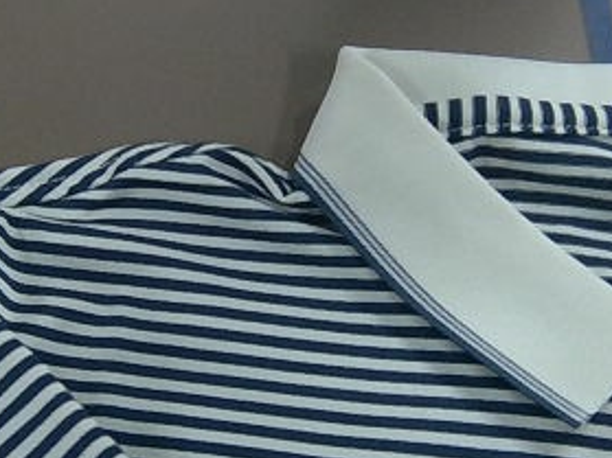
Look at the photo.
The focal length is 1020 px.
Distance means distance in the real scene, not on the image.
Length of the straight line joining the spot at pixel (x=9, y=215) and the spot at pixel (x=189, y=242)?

5 cm.

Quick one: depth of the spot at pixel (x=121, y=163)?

28 cm.

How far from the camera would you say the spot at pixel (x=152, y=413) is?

25 cm.

